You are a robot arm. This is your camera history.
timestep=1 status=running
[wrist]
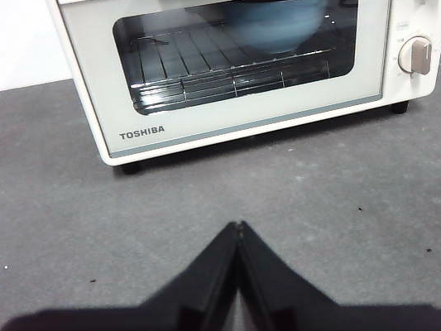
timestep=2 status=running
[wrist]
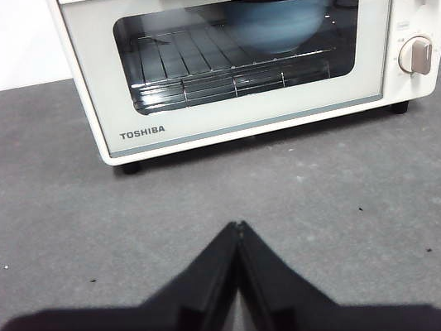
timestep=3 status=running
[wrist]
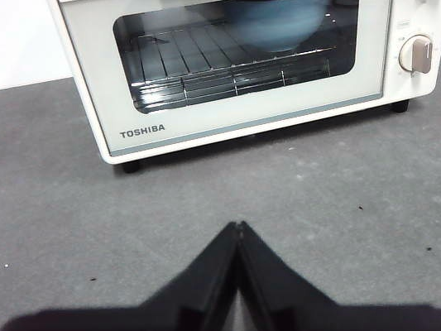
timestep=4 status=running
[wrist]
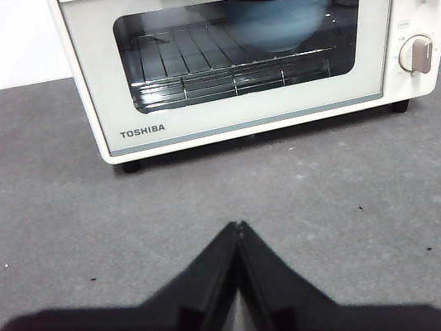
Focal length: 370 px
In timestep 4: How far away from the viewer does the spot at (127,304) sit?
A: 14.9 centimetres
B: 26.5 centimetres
B
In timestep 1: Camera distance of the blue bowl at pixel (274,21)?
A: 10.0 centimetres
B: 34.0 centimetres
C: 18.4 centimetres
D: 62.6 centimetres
B
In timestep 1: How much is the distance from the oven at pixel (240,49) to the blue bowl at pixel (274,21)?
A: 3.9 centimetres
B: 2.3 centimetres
A
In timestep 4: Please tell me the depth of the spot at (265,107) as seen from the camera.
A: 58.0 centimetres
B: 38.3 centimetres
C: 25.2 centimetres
B
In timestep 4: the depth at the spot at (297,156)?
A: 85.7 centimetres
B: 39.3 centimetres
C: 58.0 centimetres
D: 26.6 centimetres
B
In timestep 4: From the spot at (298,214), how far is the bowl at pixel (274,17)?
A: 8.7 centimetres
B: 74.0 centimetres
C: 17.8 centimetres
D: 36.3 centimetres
C
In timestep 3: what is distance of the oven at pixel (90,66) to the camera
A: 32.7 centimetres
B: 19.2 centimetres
A
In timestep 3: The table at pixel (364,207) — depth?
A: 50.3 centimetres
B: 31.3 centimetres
B
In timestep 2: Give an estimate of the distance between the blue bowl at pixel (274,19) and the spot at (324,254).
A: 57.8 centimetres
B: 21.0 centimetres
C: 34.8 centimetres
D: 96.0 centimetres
B
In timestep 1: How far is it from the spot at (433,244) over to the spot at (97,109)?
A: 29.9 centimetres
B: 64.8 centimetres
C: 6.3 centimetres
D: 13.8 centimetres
A
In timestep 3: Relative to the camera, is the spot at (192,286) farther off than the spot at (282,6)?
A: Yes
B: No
B
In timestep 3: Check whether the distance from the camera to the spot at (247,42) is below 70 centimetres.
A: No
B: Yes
B
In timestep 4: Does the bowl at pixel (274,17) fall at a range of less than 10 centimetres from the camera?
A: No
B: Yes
A
